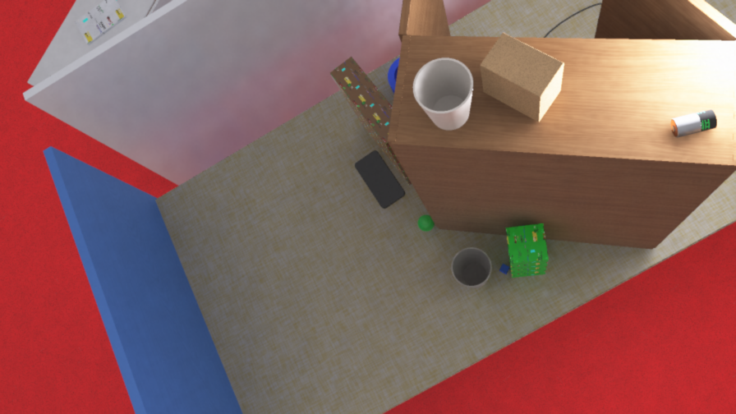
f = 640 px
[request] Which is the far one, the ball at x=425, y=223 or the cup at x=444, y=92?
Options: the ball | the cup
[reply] the ball
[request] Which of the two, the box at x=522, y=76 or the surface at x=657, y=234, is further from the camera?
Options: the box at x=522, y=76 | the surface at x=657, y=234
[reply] the surface at x=657, y=234
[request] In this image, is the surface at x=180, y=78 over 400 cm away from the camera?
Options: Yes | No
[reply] No
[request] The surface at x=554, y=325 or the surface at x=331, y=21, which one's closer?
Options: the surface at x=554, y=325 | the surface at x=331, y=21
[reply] the surface at x=331, y=21
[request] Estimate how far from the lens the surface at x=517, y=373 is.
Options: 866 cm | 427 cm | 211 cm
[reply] 211 cm
